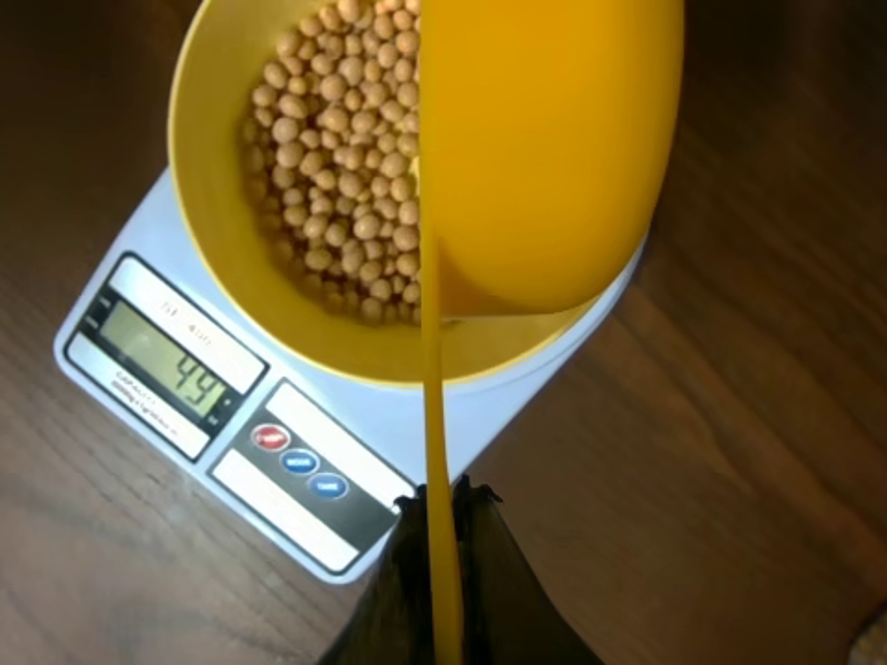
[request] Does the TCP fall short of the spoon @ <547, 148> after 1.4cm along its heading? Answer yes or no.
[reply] yes
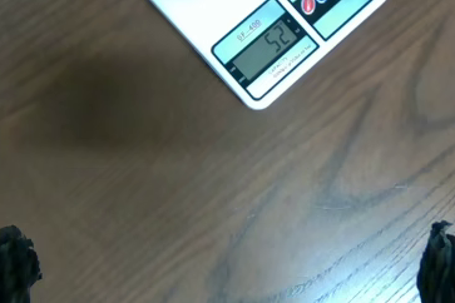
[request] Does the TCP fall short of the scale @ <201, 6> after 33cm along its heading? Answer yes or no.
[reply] no
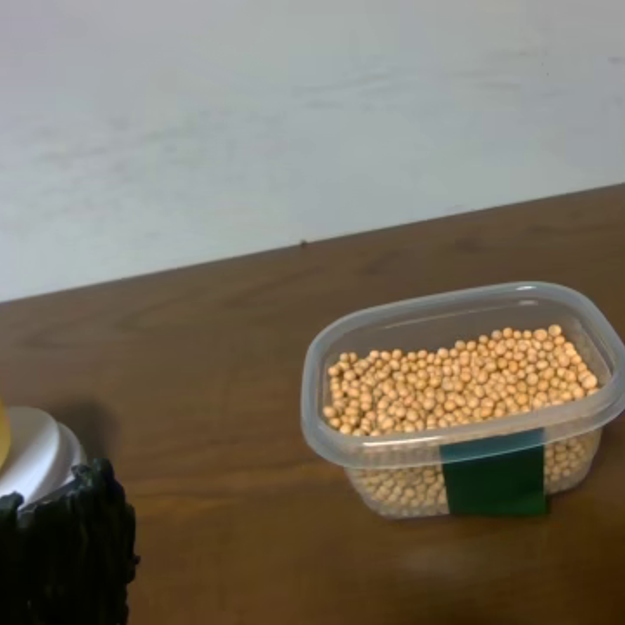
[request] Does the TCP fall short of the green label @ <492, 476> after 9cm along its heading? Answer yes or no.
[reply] yes
